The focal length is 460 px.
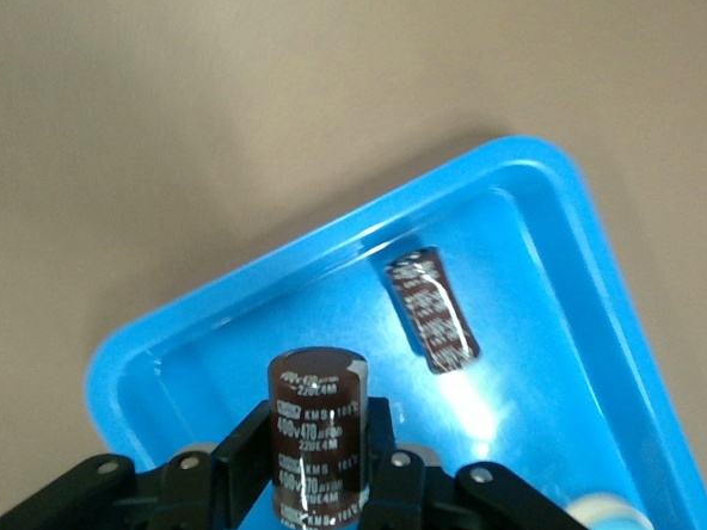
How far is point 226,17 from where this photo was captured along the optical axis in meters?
0.229

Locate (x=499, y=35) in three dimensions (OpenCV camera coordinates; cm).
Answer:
(7.8, -12.3, 24.8)

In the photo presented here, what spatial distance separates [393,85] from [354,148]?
39 millimetres

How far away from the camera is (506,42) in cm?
24.9

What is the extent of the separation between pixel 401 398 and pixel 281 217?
0.121 m

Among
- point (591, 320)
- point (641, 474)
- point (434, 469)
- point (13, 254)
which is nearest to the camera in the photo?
point (434, 469)

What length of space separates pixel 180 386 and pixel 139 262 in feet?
0.225

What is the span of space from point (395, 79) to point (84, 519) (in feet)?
0.740

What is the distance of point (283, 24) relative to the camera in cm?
23.3

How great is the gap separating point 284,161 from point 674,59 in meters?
0.228

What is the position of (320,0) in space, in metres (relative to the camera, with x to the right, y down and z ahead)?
(-0.017, -0.135, 0.234)

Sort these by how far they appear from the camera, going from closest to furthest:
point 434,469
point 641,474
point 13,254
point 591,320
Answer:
point 434,469 → point 13,254 → point 591,320 → point 641,474

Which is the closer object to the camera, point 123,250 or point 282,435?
point 282,435

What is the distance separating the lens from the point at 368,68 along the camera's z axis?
0.790ft

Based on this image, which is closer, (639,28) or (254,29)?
(254,29)

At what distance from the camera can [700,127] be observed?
0.269 m

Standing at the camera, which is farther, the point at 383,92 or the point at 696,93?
the point at 696,93

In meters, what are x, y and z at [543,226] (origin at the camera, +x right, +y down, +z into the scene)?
(0.102, -0.021, 0.249)

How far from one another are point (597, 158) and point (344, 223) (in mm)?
157

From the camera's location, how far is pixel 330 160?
243mm

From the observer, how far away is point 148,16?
22.4 cm

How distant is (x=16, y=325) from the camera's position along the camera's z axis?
9.14 inches

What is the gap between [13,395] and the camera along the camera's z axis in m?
0.236
